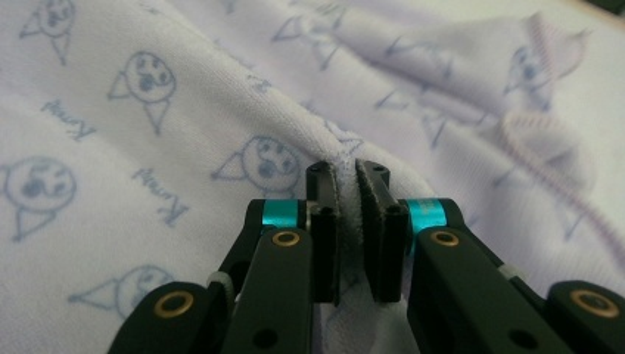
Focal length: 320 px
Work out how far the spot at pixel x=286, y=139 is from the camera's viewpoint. Around 12.5 centimeters.
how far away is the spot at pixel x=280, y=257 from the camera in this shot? Somewhere near 6.4 centimeters.
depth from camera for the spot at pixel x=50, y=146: Maybe 13.2 centimeters.
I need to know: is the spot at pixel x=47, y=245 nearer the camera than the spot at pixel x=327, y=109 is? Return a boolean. True
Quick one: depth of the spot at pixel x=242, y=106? 12.9 centimeters.
